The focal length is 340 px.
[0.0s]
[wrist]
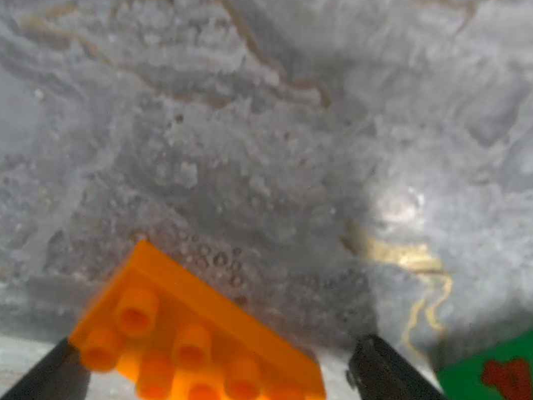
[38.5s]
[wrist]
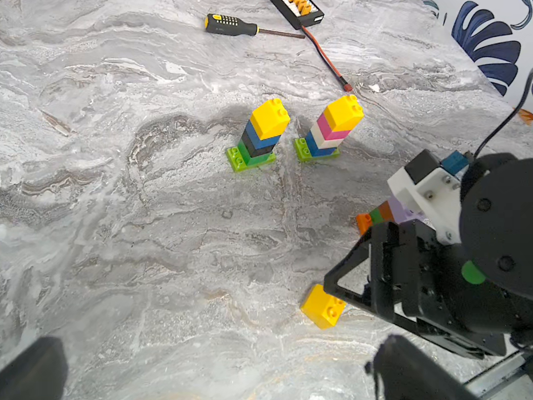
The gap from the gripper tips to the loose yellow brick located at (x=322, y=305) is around 30 cm.
